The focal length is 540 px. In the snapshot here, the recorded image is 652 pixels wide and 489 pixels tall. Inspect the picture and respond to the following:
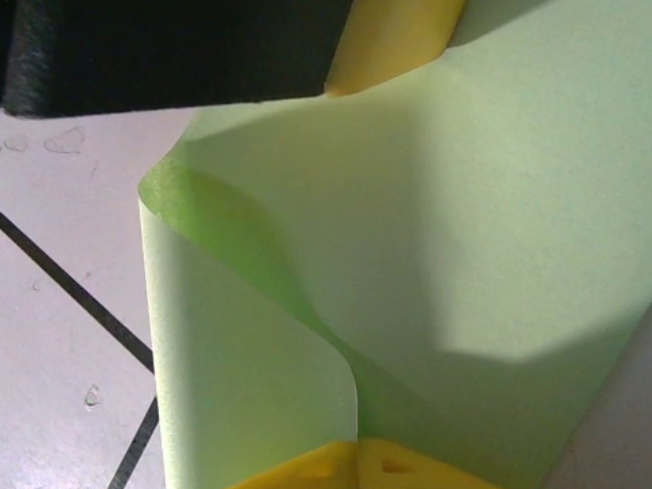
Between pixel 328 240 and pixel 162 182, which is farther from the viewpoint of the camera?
pixel 162 182

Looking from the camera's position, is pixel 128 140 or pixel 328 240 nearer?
pixel 328 240

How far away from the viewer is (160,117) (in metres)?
0.129

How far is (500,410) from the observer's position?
85 millimetres

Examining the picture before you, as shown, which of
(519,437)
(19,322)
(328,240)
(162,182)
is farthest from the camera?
(19,322)

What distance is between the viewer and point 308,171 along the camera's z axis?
107 mm

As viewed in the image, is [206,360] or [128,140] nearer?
[206,360]

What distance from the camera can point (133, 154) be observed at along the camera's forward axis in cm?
13.2

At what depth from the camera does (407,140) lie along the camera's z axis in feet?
0.324

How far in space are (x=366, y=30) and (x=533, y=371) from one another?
56mm

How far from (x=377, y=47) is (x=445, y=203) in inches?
1.29

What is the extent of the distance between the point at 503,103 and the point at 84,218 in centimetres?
10.3

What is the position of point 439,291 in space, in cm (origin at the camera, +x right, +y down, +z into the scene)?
(1.9, 0.8, 9.2)

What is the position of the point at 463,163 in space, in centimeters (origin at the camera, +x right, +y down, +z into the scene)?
(2.4, -1.4, 9.3)

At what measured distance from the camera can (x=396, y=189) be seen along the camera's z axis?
0.098 meters

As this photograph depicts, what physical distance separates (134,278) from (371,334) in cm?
6.1

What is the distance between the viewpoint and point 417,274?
3.72 inches

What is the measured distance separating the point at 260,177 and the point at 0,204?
8.8cm

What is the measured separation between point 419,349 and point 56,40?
0.068m

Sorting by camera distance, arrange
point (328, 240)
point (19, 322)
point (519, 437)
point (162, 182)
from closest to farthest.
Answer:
point (519, 437) → point (328, 240) → point (162, 182) → point (19, 322)

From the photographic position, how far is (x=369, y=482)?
7.3 centimetres

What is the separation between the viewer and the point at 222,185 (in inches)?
4.57

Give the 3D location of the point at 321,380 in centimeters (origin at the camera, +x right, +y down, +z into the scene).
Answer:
(-0.1, 2.4, 9.6)
